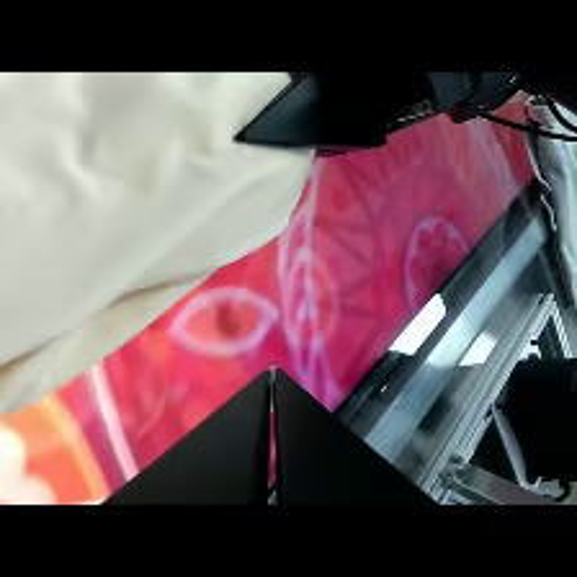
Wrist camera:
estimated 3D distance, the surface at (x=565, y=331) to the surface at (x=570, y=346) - 57 mm.
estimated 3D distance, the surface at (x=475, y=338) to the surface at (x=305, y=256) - 288 mm.
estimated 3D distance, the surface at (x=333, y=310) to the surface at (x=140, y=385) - 202 mm.
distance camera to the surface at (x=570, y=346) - 900 mm.
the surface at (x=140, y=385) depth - 382 mm.
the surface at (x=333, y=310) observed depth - 526 mm.
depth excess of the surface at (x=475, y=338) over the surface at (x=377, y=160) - 109 mm.
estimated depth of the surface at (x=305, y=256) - 505 mm.
